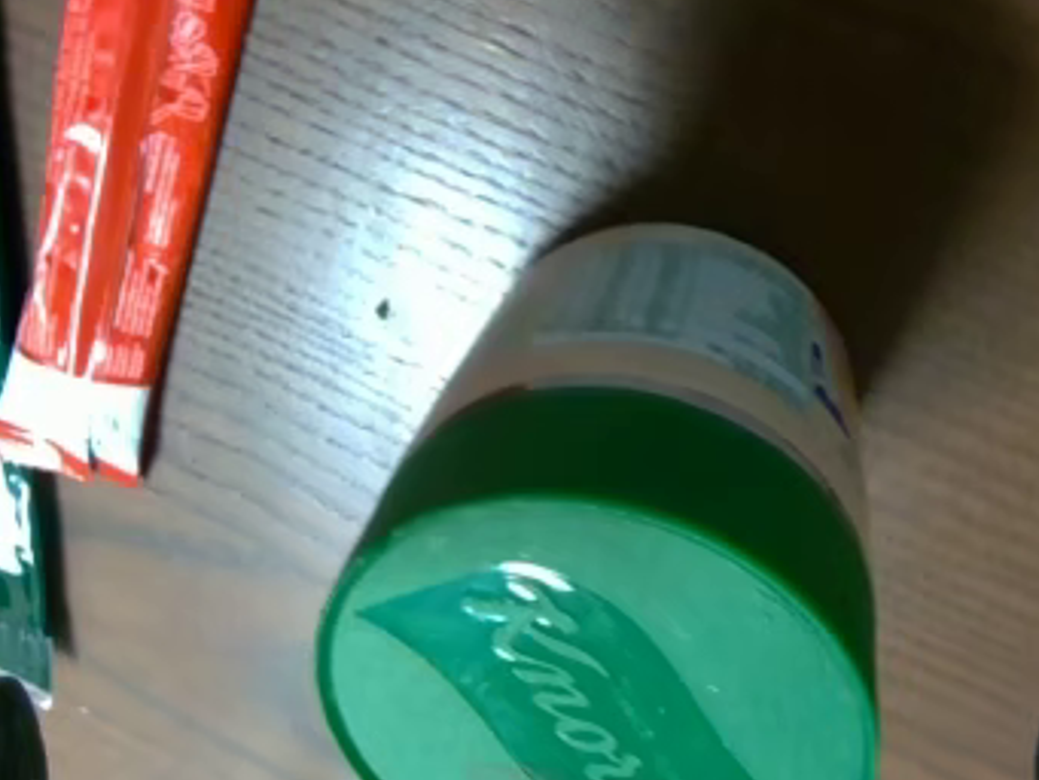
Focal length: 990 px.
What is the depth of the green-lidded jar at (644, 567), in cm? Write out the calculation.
Real size ≈ 6.0 cm
Opposite edges: (341, 583), (864, 557)
Size in the image = √((864 - 341)² + (583 - 557)²) = 524 px
Depth = focal length × real size / size in the image = 990 × 6.0 / 524 = 11.3 cm
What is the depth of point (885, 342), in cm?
17.1
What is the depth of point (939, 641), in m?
0.20
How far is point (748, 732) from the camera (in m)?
0.11
